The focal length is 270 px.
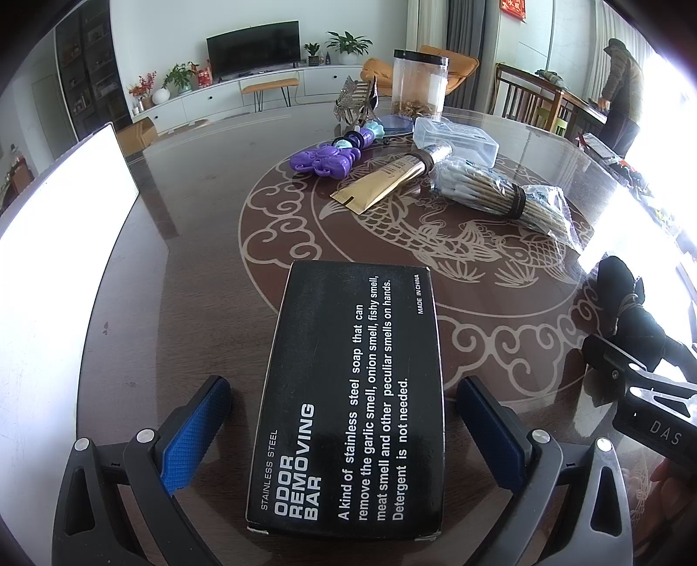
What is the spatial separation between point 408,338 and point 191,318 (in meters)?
0.119

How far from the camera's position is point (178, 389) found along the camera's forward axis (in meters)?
0.113

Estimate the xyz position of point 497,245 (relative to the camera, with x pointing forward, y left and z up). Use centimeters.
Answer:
(17.0, -11.5, 4.2)

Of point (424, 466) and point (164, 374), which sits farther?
point (164, 374)

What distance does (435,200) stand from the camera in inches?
7.84

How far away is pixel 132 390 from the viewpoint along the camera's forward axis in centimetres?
11.0

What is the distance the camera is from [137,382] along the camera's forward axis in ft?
0.372

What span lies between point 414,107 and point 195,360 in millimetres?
431

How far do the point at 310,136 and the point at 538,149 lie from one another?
15.92 inches

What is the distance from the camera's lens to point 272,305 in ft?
0.466

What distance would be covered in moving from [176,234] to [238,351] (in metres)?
0.127

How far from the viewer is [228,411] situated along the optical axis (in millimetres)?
107

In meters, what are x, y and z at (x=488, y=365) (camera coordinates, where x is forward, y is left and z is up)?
(0.120, -0.075, -0.032)

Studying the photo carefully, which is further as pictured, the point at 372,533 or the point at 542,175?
the point at 542,175

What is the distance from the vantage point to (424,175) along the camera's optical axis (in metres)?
0.222

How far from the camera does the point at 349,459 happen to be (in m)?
0.067
